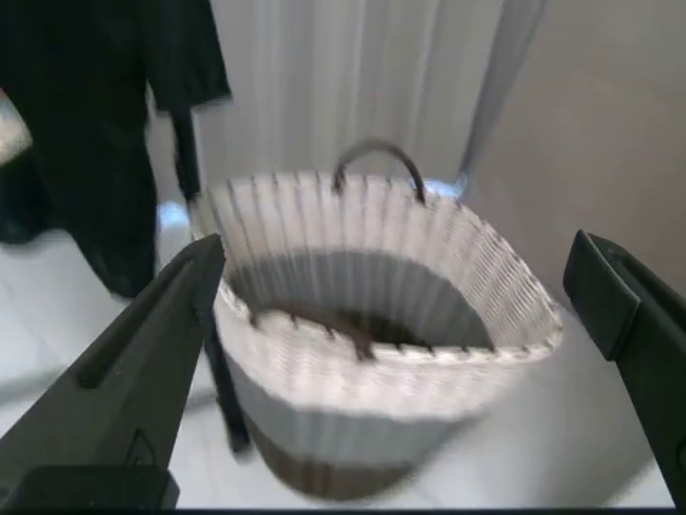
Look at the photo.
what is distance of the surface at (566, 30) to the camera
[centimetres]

Roughly 112.8 cm.

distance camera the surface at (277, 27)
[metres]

Its depth is about 1.111 m.

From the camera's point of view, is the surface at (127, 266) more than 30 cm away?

yes

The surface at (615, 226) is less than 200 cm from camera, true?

yes

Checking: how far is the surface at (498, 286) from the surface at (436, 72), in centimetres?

Estimated: 90.7 cm.

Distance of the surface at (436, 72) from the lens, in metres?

The depth is 1.346 m.

